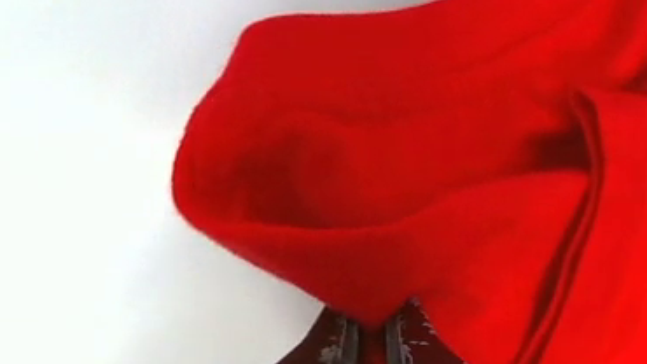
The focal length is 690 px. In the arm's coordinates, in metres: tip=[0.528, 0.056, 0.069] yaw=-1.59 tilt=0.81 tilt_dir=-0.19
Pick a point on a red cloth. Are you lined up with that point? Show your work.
Red cloth: at (637, 160)
Spot straight below the gripper: (342, 266)
Offset right in the picture ≈ 0.072 m
Offset up in the picture ≈ 0.030 m
Picture right, in the arm's axes = (cos(yaw), sin(yaw)) = (cos(-1.59), sin(-1.59)) = (-0.019, -1.000)
Picture up, in the arm's axes = (-sin(yaw), cos(yaw)) = (1.000, -0.019)
Move = offset right · picture right + offset up · picture up = 0.072 · (-0.019, -1.000) + 0.030 · (1.000, -0.019) = (0.029, -0.073) m
New position = tip + move = (0.528, 0.056) + (0.029, -0.073) = (0.557, -0.017) m
Length of the move = √(0.029² + (-0.073)²) = 0.079 m
Lined up (within 0.02 m)? 0.079 ≥ 0.02, so no
